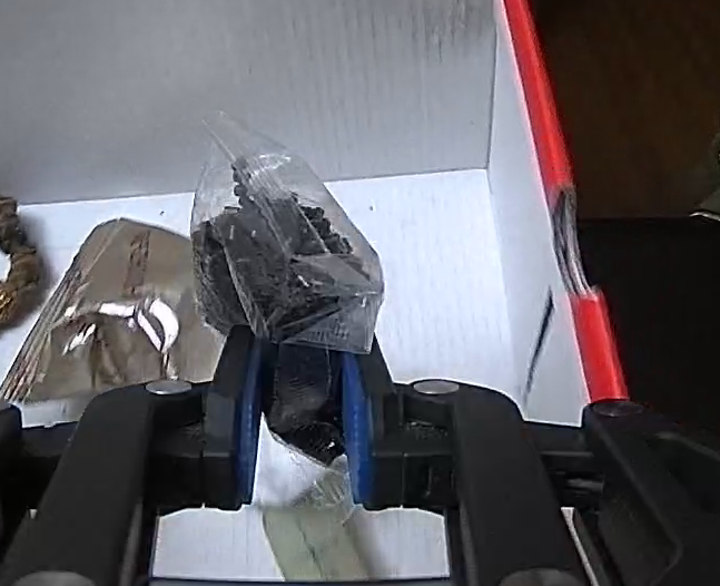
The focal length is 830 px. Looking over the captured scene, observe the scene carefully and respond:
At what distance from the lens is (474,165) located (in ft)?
1.038

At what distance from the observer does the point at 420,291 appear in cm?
29.4

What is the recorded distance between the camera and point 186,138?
0.297 m

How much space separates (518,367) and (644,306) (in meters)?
0.381

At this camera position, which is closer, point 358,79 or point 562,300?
point 562,300

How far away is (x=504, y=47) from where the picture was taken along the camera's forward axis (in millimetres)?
238

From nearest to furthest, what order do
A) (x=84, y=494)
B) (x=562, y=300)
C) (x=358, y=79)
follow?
(x=84, y=494) → (x=562, y=300) → (x=358, y=79)

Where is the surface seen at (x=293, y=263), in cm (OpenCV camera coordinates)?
(-1.1, -0.5, 13.2)

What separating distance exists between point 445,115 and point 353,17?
0.056 metres

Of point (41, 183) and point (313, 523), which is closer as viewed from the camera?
point (313, 523)

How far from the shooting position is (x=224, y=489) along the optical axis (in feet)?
0.306

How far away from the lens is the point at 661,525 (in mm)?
70

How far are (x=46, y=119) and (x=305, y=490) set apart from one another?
162 millimetres

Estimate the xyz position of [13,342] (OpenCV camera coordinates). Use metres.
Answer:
(-0.128, 0.022, 0.292)

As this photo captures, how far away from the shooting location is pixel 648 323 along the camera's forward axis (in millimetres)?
611

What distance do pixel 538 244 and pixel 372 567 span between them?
10.6 centimetres

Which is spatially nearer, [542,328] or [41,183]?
[542,328]

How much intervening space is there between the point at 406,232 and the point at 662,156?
1.071 m

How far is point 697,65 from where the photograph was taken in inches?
52.84

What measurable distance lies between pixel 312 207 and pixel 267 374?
30 millimetres

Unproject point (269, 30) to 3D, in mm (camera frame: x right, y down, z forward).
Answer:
(-29, -84, 257)

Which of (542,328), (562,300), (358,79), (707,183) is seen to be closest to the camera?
(562,300)

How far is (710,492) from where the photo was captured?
0.082m
